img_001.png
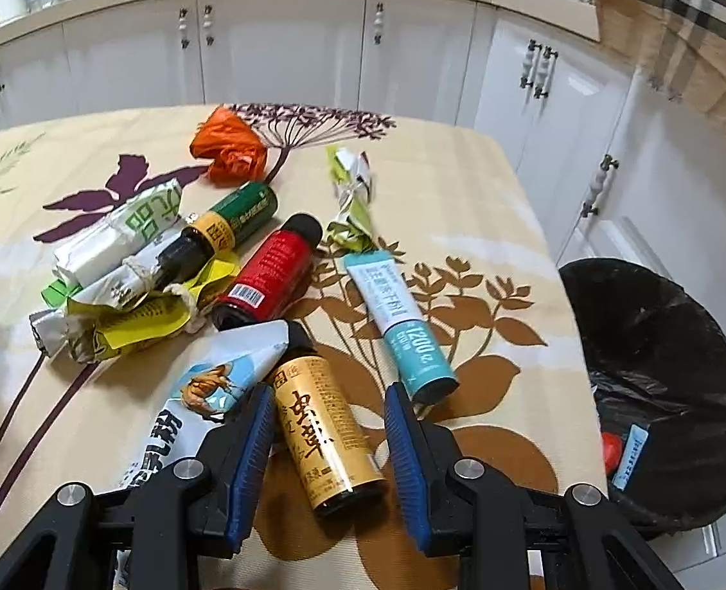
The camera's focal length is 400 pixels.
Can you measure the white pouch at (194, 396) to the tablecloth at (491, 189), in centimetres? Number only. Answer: 22.8
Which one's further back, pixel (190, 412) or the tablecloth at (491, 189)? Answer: tablecloth at (491, 189)
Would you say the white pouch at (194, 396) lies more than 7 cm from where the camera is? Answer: Yes
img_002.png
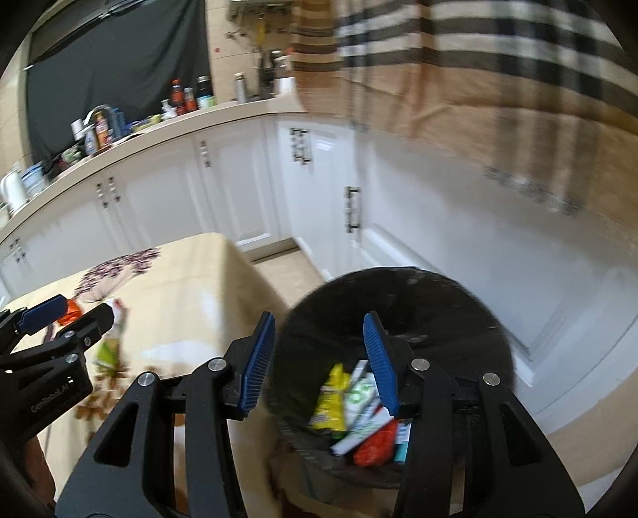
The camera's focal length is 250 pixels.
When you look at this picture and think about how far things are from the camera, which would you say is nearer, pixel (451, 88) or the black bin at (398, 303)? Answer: pixel (451, 88)
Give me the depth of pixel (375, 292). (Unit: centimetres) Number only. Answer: 33.6
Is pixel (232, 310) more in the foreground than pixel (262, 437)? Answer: No
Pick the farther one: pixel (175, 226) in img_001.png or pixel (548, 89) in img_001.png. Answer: pixel (548, 89) in img_001.png
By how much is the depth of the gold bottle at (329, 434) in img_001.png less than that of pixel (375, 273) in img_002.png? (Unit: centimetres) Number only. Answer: 21.7
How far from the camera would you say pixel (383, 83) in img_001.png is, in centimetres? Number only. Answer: 97.7
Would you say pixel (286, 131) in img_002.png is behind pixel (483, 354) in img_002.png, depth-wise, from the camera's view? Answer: Yes
